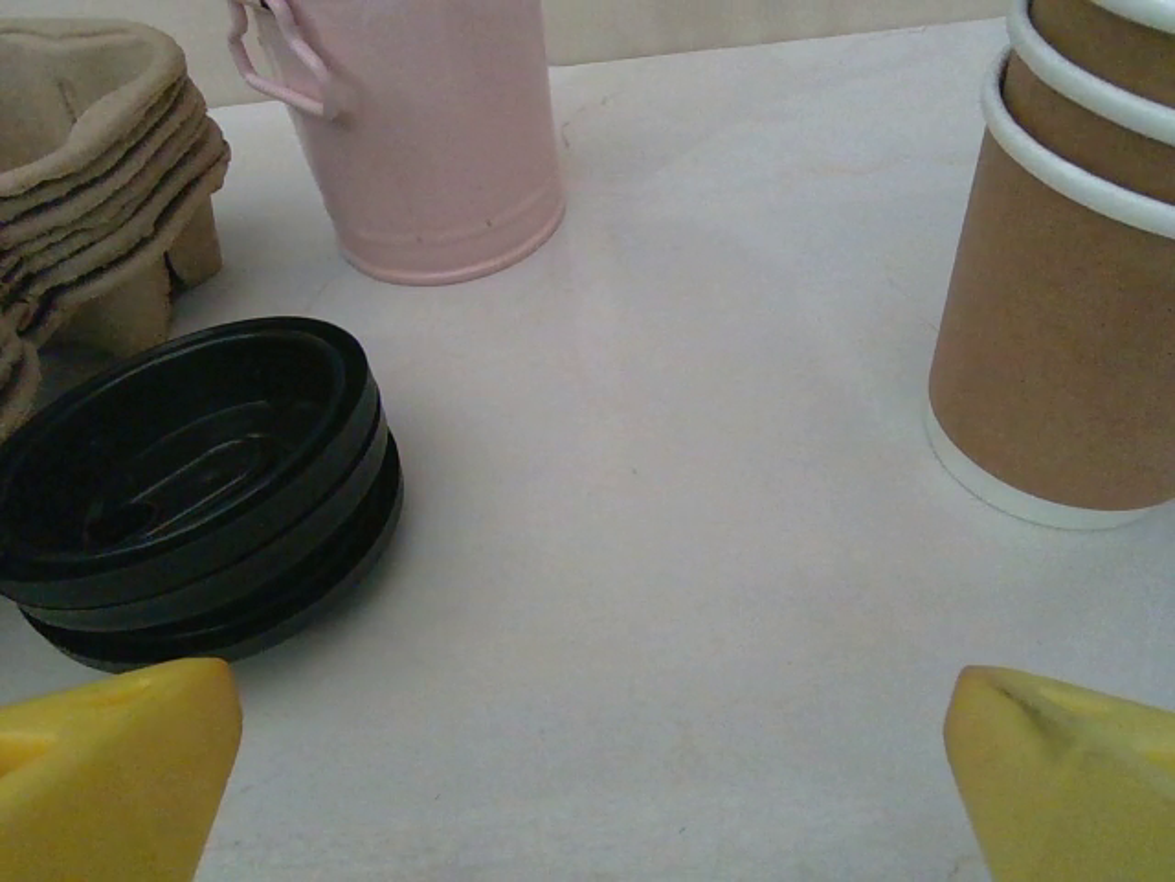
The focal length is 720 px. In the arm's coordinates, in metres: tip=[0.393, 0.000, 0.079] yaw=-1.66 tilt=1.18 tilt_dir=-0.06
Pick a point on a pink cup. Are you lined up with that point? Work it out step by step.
Pink cup: at (432, 138)
Going straight down, the gripper lands at: (616, 823)
Offset right in the image ≈ -0.050 m
Offset up in the image ≈ 0.178 m
Image right, in the arm's axes = (cos(yaw), sin(yaw)) = (cos(-1.66), sin(-1.66)) = (-0.089, -0.996)
Image up, in the arm's axes = (-sin(yaw), cos(yaw)) = (0.996, -0.089)
Move = offset right × image right + offset up × image up = -0.050 × (-0.089, -0.996) + 0.178 × (0.996, -0.089) = (0.182, 0.034) m
Goal = tip + move = (0.393, 0.000) + (0.182, 0.034) = (0.575, 0.034) m
Distance to move = √(0.182² + 0.034²) = 0.185 m
Lined up (within 0.02 m)? 0.185 ≥ 0.02, so no
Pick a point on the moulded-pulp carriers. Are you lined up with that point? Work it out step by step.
Moulded-pulp carriers: at (92, 175)
Going straight down, the gripper lands at: (616, 823)
Offset right in the image ≈ -0.136 m
Offset up in the image ≈ 0.143 m
Image right, in the arm's axes = (cos(yaw), sin(yaw)) = (cos(-1.66), sin(-1.66)) = (-0.089, -0.996)
Image up, in the arm's axes = (-sin(yaw), cos(yaw)) = (0.996, -0.089)
Move = offset right × image right + offset up × image up = -0.136 × (-0.089, -0.996) + 0.143 × (0.996, -0.089) = (0.155, 0.123) m
Goal = tip + move = (0.393, 0.000) + (0.155, 0.123) = (0.548, 0.123) m
Distance to move = √(0.155² + 0.123²) = 0.198 m
Lined up (within 0.02 m)? 0.198 ≥ 0.02, so no
